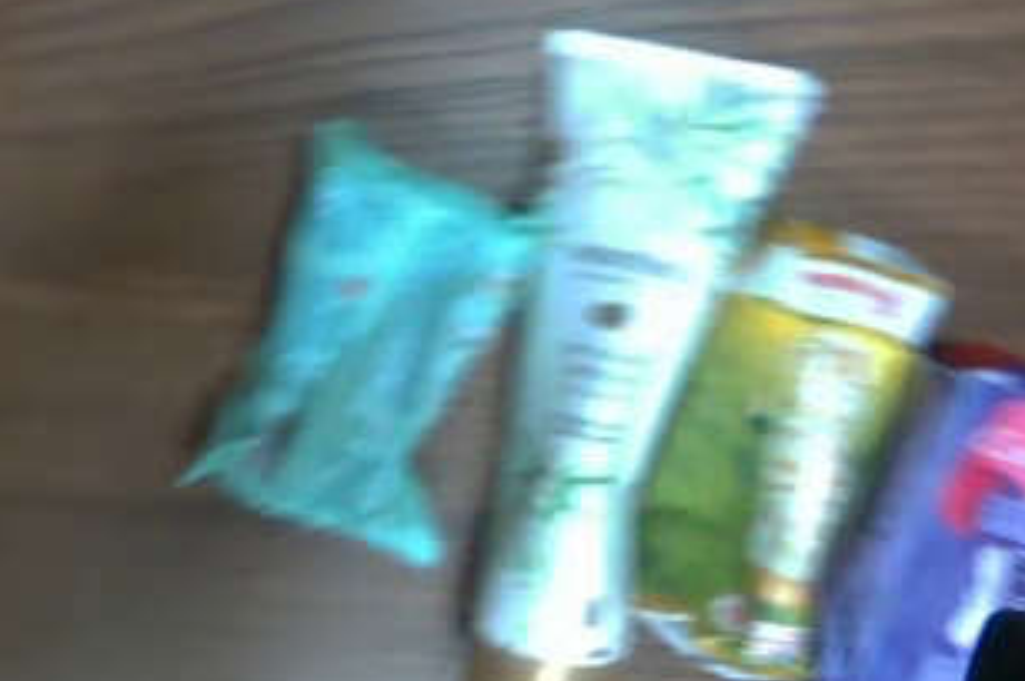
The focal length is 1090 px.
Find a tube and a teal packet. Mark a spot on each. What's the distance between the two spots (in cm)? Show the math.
Tube: pixel (682, 121), depth ≈ 32.2 cm
Teal packet: pixel (408, 252), depth ≈ 31.7 cm
Difference in the image plane ≈ 9.0 cm
Depth difference = 32.2 − 31.7 = 0.5 cm
Straight-line distance = √(difference in the image plane² + depth difference²) = √(9.0² + 0.5²) = 9.0 cm
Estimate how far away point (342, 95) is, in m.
0.34
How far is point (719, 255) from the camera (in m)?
0.32
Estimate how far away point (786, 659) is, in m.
0.31
